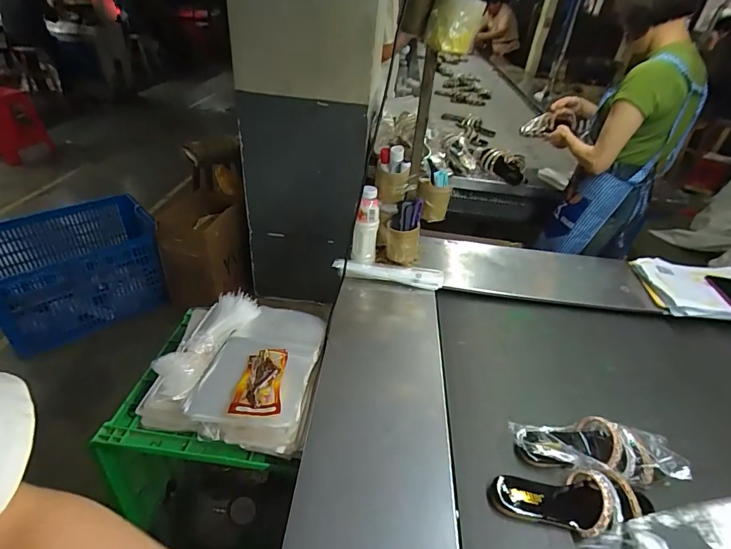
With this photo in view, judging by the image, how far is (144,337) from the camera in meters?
1.851

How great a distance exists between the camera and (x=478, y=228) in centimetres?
183.0

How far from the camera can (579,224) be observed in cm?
138.5

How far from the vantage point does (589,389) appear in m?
0.833

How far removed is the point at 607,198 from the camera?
4.334ft

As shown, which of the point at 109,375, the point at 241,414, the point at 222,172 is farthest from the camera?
the point at 222,172

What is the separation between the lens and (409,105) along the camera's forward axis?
1.945 m

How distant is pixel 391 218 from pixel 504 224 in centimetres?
95.1

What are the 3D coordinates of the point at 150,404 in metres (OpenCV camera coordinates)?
(-0.399, 0.241, 0.746)

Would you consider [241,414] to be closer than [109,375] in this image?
Yes

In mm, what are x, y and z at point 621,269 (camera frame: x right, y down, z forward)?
(738, -15, 1157)

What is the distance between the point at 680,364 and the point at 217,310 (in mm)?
1063

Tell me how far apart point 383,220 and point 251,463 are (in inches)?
24.66

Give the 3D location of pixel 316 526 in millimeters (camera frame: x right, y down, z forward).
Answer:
(-72, 369, 589)

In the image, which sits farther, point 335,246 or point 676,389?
point 335,246

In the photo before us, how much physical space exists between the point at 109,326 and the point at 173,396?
1367mm

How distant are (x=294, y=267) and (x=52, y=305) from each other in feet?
3.348

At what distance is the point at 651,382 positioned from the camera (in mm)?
857

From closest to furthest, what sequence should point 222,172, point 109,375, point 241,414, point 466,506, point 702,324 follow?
point 466,506, point 241,414, point 702,324, point 109,375, point 222,172

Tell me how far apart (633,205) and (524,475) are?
3.609 ft

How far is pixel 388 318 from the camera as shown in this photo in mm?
1021

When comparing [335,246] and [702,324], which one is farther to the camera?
[335,246]

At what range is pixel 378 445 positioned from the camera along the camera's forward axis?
2.384 feet
